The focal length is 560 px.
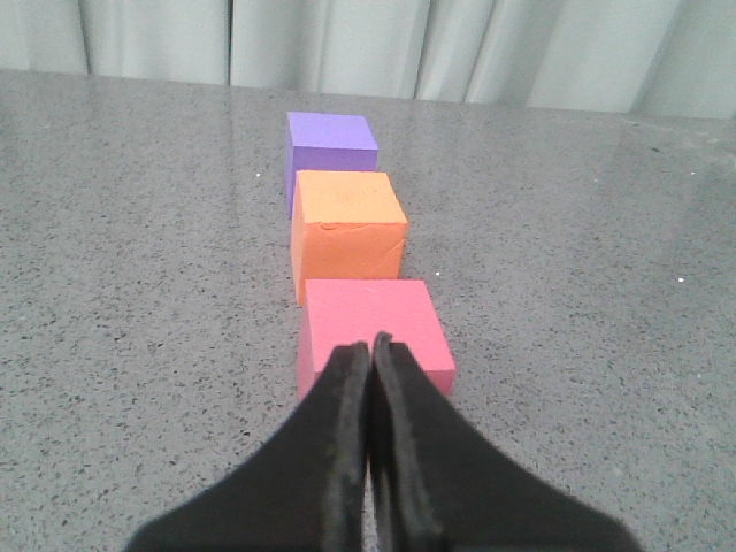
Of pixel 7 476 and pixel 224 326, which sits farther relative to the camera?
pixel 224 326

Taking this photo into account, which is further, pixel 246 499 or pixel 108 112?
pixel 108 112

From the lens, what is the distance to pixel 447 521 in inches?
2.31

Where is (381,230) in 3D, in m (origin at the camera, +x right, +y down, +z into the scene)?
(0.007, -0.011, 0.313)

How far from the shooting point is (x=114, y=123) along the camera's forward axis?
508mm

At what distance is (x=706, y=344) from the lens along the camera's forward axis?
1.188 ft

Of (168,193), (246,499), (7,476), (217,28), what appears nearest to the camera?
(246,499)

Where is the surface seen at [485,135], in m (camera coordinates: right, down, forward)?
(0.125, -0.123, 0.602)

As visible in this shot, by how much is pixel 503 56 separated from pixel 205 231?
1.419 ft

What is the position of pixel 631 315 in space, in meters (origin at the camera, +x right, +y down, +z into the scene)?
(0.175, 0.043, 0.377)

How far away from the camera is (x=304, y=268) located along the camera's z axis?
0.32 meters

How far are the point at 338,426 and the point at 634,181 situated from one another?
547 mm

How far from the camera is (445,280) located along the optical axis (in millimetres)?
382

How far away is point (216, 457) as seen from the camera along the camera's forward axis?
252 mm

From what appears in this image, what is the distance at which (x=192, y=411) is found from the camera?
0.27 metres

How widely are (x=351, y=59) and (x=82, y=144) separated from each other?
299 mm

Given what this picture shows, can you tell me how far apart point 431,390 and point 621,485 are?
0.22m

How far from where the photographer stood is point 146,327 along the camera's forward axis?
0.31m

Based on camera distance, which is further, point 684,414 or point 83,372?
point 684,414

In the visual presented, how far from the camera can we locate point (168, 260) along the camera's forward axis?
361 mm

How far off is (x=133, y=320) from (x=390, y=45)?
43.4 cm

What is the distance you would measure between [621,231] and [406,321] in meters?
0.29

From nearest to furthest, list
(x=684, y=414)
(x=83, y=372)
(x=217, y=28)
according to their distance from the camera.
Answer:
(x=83, y=372) → (x=684, y=414) → (x=217, y=28)
